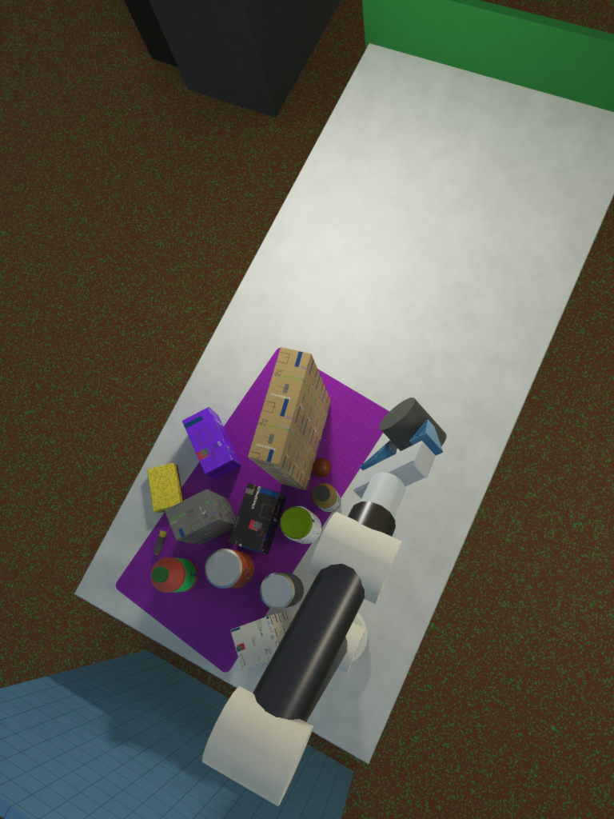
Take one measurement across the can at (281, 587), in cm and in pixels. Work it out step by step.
Physical span ≈ 6.3 cm
Edges: (281, 573), (281, 608)
Span in the image = 608 - 573 = 35 px
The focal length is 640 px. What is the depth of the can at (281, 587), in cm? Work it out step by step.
Distance from the camera = focal length · physical span / span in the image = 640 · 6.3 / 35 = 115.2 cm
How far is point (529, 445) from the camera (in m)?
1.984
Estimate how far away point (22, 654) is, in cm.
204.7
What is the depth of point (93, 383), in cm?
225.7
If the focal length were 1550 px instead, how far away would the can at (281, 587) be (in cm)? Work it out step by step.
Distance from the camera = focal length · physical span / span in the image = 1550 · 6.3 / 35 = 279.0 cm
